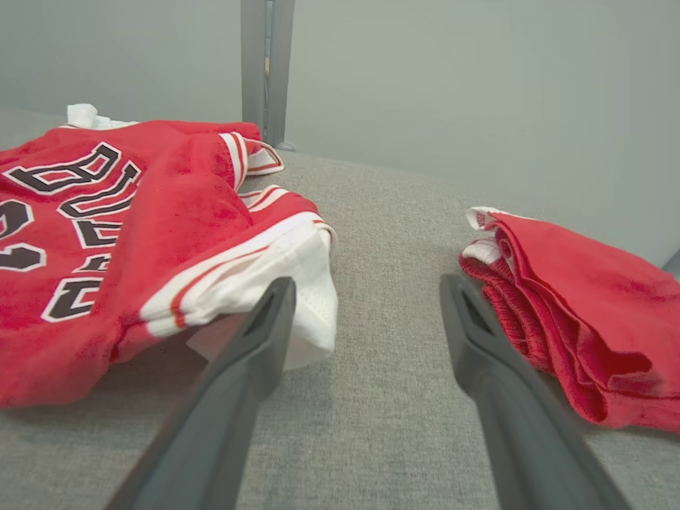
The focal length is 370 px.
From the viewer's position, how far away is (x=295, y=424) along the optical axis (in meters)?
0.167

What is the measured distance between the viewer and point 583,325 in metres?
0.179

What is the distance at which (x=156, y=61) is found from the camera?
0.591 m

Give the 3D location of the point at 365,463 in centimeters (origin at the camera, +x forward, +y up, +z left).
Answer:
(16.1, -9.2, -1.1)

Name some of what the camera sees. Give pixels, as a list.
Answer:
- white sleeve (264, 273)

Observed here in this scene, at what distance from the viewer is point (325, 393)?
0.593 feet

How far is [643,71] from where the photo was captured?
23.00 inches

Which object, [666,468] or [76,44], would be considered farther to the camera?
[76,44]

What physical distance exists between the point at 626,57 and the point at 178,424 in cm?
79.4

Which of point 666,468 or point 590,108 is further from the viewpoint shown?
point 590,108

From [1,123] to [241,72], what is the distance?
355 millimetres

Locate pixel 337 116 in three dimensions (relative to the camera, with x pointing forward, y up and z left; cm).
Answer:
(65.3, 24.5, 0.5)

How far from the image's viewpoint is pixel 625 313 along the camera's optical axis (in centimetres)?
20.2

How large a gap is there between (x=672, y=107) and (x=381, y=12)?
54.3cm

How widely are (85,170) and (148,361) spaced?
0.162m

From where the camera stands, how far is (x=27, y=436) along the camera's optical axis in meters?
0.146

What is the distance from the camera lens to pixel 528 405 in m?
0.067

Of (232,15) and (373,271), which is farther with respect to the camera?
(232,15)
